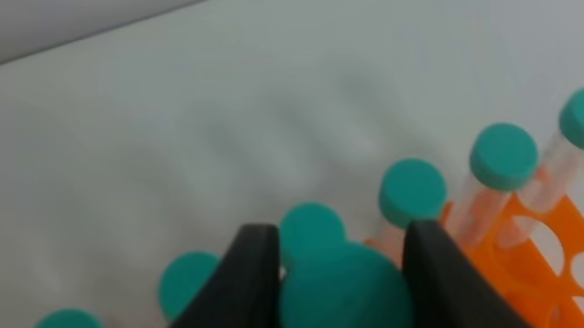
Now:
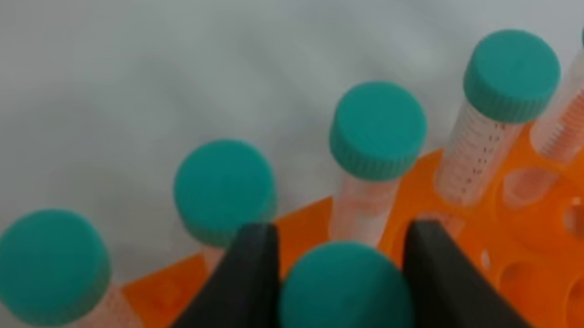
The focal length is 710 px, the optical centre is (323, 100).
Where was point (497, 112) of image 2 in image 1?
[404, 222]
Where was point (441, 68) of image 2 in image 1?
[383, 158]
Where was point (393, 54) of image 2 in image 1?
[343, 147]
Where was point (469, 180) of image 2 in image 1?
hidden
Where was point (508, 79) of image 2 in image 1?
[410, 198]
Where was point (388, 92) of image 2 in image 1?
[320, 211]
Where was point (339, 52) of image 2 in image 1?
[297, 145]
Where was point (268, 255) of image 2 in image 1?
on the gripper
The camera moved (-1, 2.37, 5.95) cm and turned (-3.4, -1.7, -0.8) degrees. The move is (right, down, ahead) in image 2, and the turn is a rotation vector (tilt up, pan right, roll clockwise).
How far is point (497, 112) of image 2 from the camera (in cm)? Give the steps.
Match in image 1: (404, 222)
Lens distortion: small
With the camera's turn undone = (404, 222) rotated by (3.4, 1.7, 0.8) degrees = (423, 181)
Parallax in x = 423 − 497 = -74 px
Pixels from centre = 423 − 323 = 100 px
Depth = (focal length × move right − pixels from centre × move ahead) / parallax = (710 × (-1) − 100 × 5.95) / (-74) = (-710 − 595) / (-74) = -1305 / (-74) = 17.6 cm
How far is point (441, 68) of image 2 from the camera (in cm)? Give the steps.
Match in image 1: (383, 158)
Lens distortion: small
With the camera's turn undone = (383, 158) rotated by (3.4, 1.7, 0.8) degrees = (404, 117)
Parallax in y = 117 − 68 = 49 px
Pixels from centre = 117 − 100 = 17 px
Depth = (focal length × move down − pixels from centre × move ahead) / parallax = (710 × 2.37 − 17 × 5.95) / 49 = (1682.7 − 101.15) / 49 = 1581.55 / 49 = 32.3 cm
